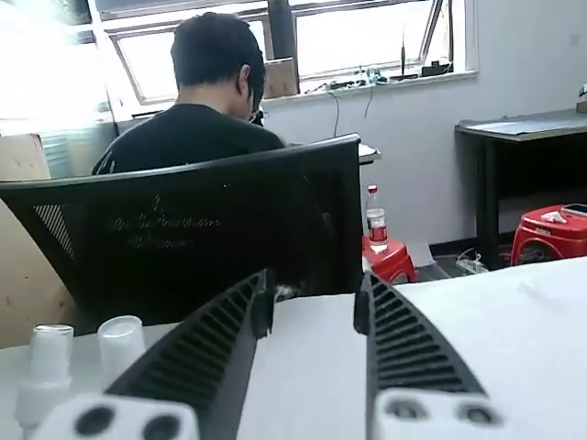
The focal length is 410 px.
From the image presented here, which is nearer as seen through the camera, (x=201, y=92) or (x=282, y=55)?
(x=201, y=92)

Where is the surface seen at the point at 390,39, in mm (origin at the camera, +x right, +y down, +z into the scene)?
(460, -935, 2155)

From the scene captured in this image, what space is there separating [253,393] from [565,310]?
31.9cm

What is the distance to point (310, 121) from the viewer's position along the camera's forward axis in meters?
2.069

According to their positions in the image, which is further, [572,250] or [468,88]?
[468,88]

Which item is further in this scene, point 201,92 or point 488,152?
point 488,152

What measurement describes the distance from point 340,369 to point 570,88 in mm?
2333

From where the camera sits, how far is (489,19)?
1994 millimetres

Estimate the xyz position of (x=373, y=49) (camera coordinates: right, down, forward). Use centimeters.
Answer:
(37.6, -88.8, 216.6)

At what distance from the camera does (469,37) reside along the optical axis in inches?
79.60

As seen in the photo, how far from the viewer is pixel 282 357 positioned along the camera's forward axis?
401 mm

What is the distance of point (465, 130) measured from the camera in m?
1.998

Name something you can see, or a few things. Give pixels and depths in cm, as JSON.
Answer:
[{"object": "black chair", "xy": [211, 230], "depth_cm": 59.9}]

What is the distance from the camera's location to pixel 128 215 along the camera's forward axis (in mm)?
571

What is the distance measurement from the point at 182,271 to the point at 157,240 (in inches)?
2.50

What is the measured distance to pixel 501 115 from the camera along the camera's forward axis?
2.107 metres

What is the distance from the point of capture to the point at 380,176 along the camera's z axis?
7.041ft

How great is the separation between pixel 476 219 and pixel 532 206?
0.855 feet
